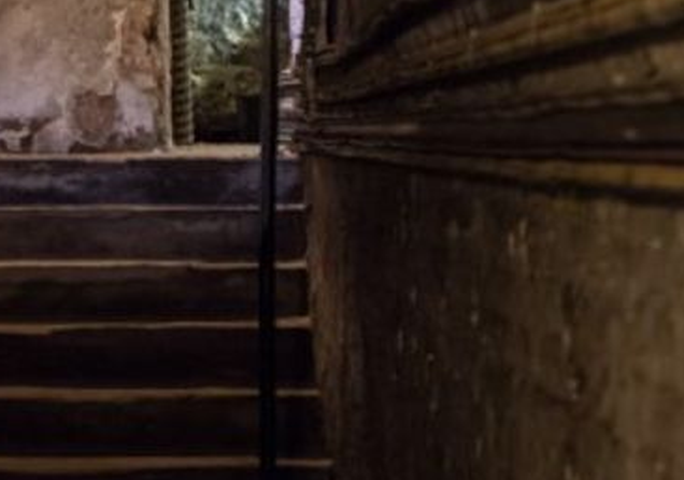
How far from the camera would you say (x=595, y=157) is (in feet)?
7.20

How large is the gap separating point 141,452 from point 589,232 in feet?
13.9

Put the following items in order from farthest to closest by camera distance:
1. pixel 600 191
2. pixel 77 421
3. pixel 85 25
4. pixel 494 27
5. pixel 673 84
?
pixel 85 25 → pixel 77 421 → pixel 494 27 → pixel 600 191 → pixel 673 84

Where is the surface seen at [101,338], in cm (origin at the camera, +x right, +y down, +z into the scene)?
(-100, 41, 660)

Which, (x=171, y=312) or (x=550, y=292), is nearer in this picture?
(x=550, y=292)

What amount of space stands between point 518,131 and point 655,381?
0.67 m

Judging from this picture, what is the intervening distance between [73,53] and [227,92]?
322 centimetres

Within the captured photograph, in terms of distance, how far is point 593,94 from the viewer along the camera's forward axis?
7.09 ft

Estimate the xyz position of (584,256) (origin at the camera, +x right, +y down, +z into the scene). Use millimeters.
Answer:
(353, 25, 2370)

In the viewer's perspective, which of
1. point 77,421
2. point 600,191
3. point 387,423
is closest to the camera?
point 600,191

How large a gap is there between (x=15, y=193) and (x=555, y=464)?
5.31m

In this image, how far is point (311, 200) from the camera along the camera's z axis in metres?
6.72

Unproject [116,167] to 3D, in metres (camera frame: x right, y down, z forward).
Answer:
(-1.06, -0.34, 7.51)

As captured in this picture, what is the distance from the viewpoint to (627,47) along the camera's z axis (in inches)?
78.9

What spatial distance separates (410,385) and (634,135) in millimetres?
2177

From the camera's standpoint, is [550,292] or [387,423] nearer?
[550,292]

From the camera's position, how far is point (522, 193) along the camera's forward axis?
273 cm

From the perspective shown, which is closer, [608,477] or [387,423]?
[608,477]

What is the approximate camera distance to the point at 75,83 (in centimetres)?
970

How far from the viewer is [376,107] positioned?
4.37 meters

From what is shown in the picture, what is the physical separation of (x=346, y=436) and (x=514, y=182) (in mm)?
2969

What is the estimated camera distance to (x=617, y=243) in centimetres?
219

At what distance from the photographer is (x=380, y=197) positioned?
447 cm
